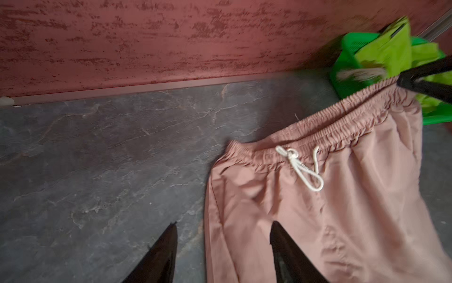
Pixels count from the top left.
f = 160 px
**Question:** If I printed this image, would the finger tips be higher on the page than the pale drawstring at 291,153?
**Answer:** no

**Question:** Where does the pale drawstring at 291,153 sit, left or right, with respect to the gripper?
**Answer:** right

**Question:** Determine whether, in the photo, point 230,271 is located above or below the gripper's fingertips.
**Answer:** below

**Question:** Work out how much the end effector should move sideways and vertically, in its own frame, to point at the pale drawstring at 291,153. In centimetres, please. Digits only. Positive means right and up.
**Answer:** (11.7, -5.3)

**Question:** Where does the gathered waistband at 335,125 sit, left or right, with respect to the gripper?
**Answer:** right

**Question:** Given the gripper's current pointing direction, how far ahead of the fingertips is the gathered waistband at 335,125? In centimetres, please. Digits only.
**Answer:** 17.3

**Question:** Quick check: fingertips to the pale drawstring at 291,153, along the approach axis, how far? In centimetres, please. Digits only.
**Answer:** 17.0

